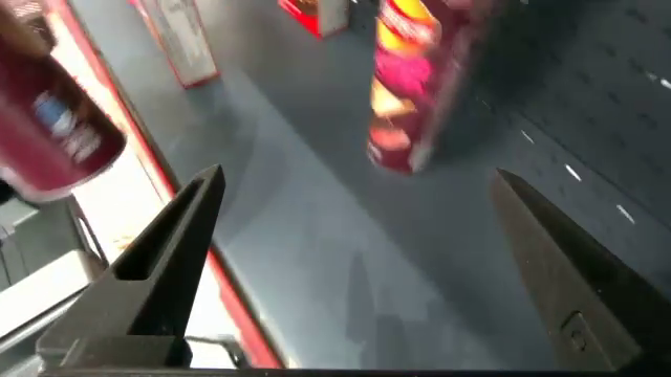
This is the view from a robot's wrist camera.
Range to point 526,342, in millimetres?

The depth is 269 mm.

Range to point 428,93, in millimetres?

The depth is 236 mm.

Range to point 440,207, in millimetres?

The depth is 329 mm.

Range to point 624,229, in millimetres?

The depth is 259 mm.

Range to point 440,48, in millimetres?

The depth is 199 mm.

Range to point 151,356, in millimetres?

The depth is 61 mm.

